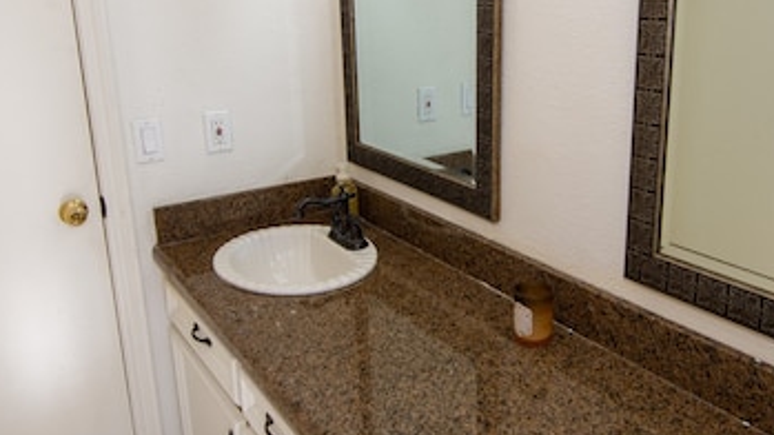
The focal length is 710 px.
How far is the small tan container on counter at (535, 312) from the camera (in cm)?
138.0
